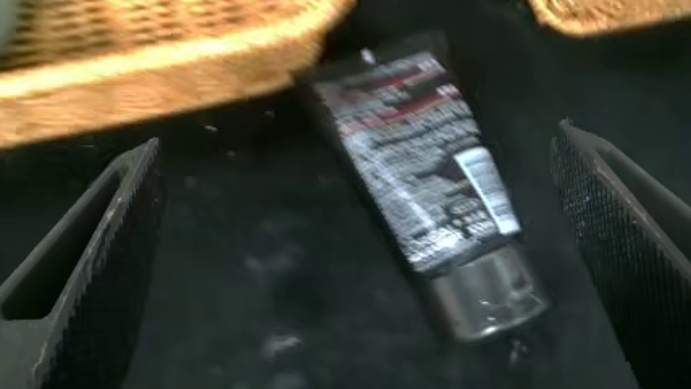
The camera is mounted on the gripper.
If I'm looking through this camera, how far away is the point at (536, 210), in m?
0.25 m
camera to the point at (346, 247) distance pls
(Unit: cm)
23 cm
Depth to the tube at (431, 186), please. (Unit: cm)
21 cm
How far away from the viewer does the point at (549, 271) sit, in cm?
25 cm
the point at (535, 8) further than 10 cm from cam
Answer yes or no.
yes
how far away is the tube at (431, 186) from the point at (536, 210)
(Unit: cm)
7 cm
